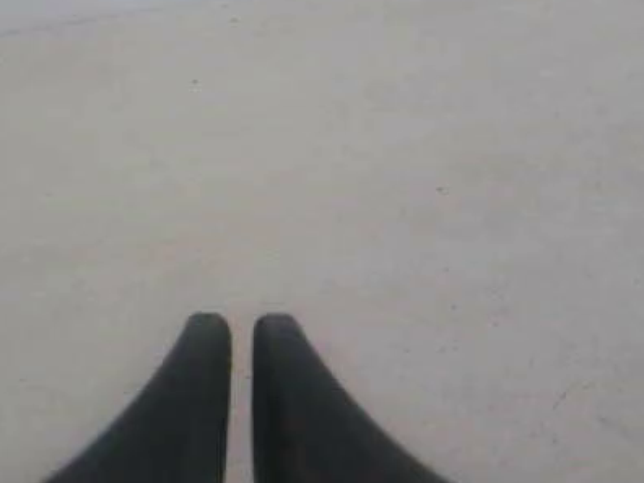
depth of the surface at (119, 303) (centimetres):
36
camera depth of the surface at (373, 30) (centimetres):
49
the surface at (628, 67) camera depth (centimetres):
44
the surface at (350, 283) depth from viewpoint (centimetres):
35
